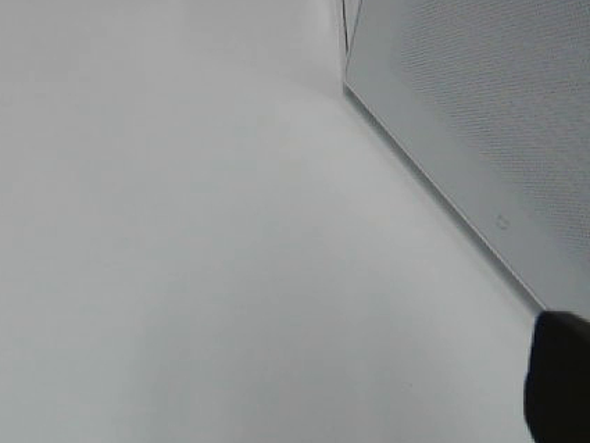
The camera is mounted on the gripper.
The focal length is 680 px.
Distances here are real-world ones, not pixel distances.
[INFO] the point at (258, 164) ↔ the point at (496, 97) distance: 16.6 cm
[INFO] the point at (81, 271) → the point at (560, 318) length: 33.4 cm
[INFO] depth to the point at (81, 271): 40.4 cm
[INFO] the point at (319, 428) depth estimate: 36.2 cm
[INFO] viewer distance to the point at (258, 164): 47.8 cm
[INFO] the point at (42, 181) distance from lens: 44.4 cm
